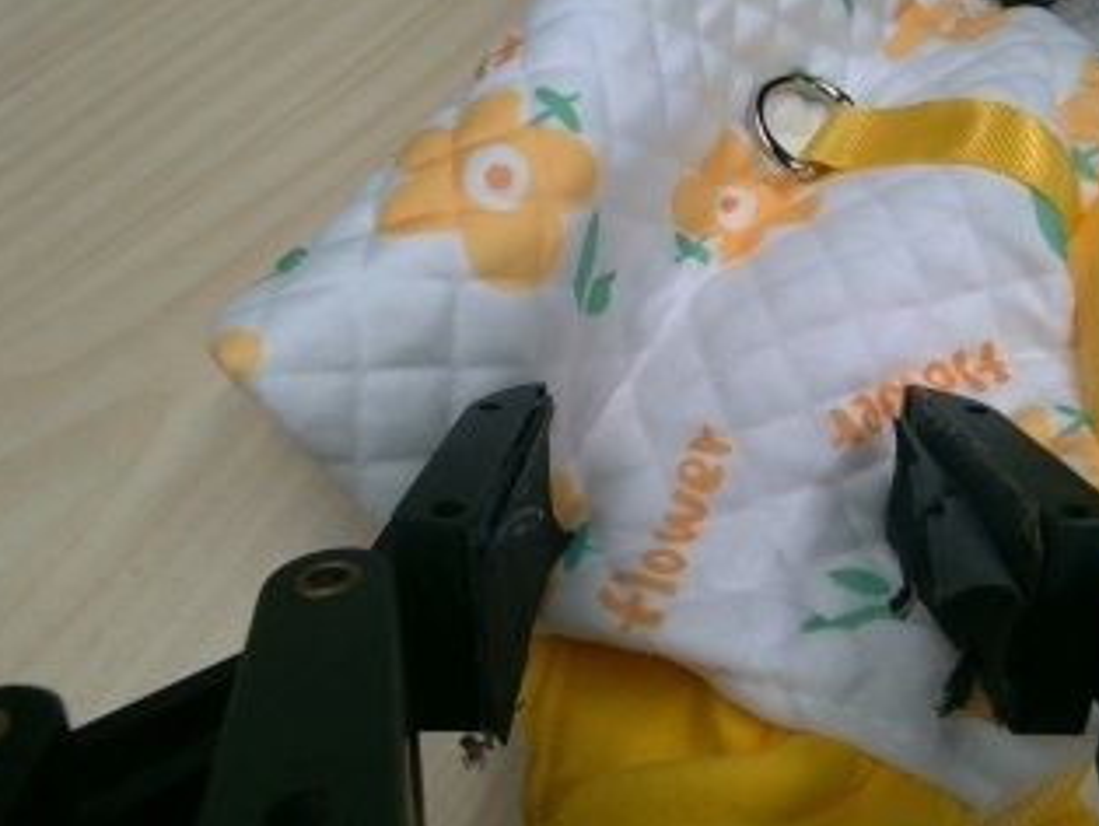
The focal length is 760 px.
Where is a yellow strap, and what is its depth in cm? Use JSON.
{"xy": [985, 134], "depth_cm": 11.6}
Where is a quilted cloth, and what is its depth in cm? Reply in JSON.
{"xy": [575, 246], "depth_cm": 10.2}
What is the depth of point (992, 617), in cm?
7.1
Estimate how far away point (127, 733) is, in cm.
5.7
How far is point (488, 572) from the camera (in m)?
0.069
